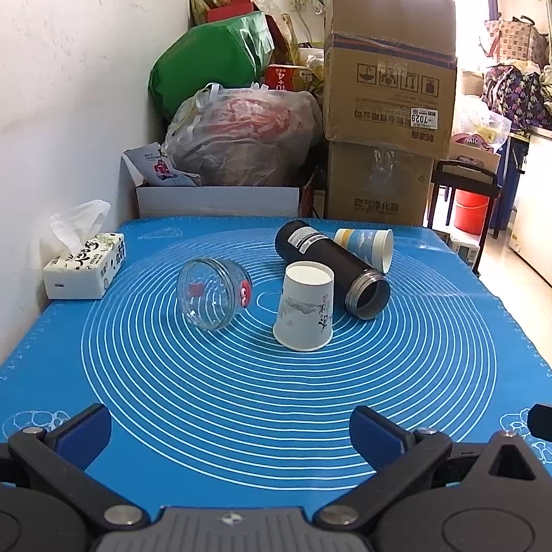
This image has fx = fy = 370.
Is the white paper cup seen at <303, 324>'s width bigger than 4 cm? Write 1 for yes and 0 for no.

1

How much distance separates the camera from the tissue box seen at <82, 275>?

46.5 cm

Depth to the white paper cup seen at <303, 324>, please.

37.6 cm

